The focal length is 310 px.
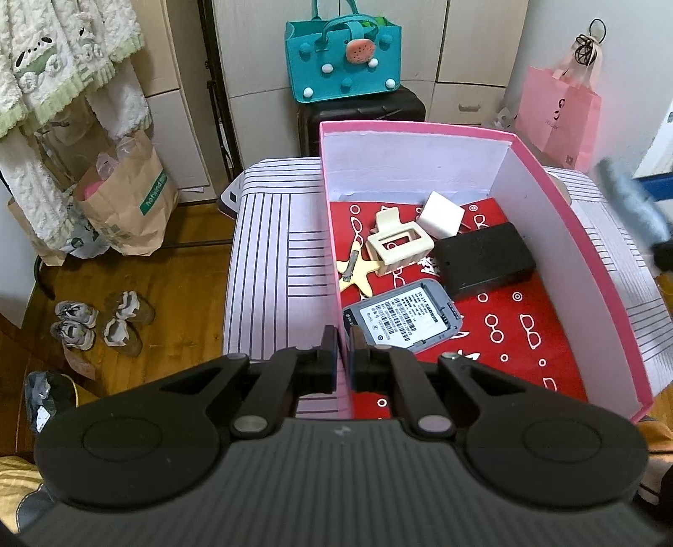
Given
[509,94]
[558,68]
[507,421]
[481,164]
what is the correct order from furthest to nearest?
1. [509,94]
2. [558,68]
3. [481,164]
4. [507,421]

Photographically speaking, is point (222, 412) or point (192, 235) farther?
point (192, 235)

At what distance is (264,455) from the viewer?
5.0cm

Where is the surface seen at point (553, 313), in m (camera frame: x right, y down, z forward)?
(0.200, 0.050, 0.242)

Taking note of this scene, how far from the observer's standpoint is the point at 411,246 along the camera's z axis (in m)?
0.266

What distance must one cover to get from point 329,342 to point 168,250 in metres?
1.218

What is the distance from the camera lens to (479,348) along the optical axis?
23.4 cm

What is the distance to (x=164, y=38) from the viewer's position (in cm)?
68.7

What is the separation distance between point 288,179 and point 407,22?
0.795 meters

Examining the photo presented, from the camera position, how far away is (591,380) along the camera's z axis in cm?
18.5

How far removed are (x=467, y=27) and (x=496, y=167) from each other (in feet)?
2.849

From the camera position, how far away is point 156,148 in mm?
1011

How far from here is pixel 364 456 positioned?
5.1 centimetres

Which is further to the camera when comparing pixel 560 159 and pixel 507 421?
pixel 560 159

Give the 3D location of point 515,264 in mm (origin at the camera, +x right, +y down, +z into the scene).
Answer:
(161, 4, 256)

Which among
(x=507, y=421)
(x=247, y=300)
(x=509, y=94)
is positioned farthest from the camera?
(x=509, y=94)

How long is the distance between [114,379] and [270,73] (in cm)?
111.5

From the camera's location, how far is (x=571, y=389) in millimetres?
197

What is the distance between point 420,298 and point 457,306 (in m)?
0.035

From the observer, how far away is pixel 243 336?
0.254m

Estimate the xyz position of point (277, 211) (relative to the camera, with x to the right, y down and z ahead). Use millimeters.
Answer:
(-69, -54, 340)

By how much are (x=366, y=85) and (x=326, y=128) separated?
2.010 feet

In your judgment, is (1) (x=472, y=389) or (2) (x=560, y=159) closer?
(1) (x=472, y=389)
